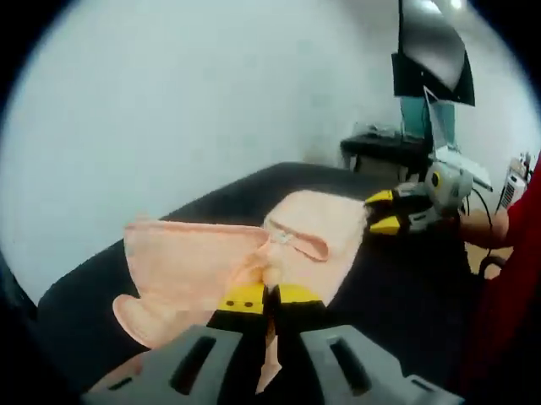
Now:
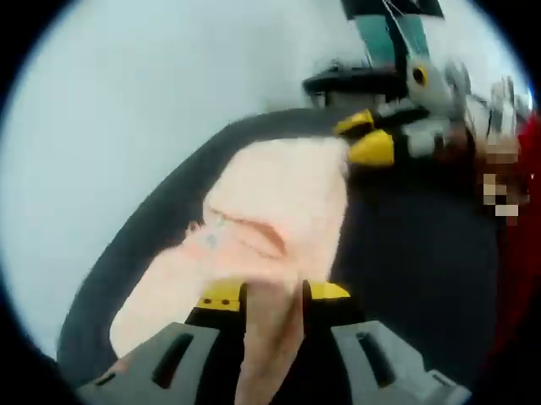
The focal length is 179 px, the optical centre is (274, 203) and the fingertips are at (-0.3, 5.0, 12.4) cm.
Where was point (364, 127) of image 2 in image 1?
[384, 203]
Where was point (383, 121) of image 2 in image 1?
[399, 200]
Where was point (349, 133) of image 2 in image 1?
[372, 204]
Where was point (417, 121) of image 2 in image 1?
[421, 212]
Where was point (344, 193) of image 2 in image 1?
[358, 242]
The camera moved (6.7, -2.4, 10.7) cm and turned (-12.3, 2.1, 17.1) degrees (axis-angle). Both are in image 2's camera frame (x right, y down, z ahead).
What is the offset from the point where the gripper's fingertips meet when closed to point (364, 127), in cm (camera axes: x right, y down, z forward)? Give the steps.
Same point in image 1: (384, 203)
Lens distortion: too large to triangulate
Depth by eye ≈ 19.1 cm
Right of the camera ≈ 11.4 cm
Down from the camera ≈ -9.6 cm
Offset = (right, down, depth) - fingertips = (11.4, -9.6, 19.1) - (-0.3, 5.0, 12.4) = (11.7, -14.6, 6.7) cm
Would closing now pinch that exact spot? no
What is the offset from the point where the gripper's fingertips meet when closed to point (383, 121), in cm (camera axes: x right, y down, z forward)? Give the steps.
Same point in image 1: (399, 200)
Lens distortion: too large to triangulate
Depth by eye ≈ 18.0 cm
Right of the camera ≈ 13.8 cm
Down from the camera ≈ -10.4 cm
Offset = (right, down, depth) - fingertips = (13.8, -10.4, 18.0) - (-0.3, 5.0, 12.4) = (14.1, -15.4, 5.6) cm
Would closing now pinch that exact spot? no
